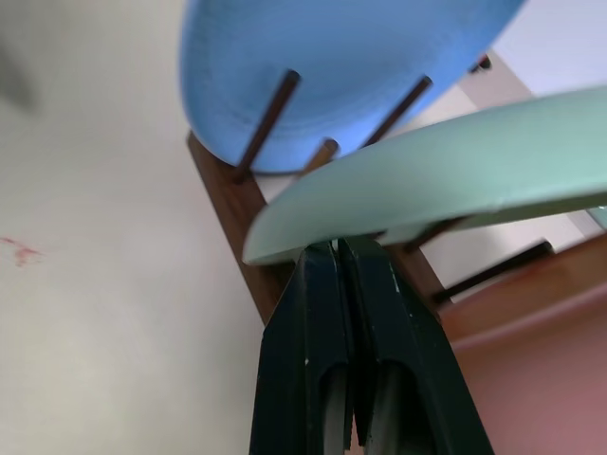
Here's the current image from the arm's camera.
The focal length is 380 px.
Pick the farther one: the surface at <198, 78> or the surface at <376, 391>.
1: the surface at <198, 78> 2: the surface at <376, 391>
1
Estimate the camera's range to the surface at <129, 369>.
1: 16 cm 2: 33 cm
1
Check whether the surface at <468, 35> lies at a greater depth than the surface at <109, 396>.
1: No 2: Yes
2
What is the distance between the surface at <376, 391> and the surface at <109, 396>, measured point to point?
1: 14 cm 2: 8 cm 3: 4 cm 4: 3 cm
1
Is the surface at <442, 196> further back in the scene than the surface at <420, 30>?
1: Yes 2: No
2
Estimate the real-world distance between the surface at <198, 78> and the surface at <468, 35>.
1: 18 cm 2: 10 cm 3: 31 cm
1
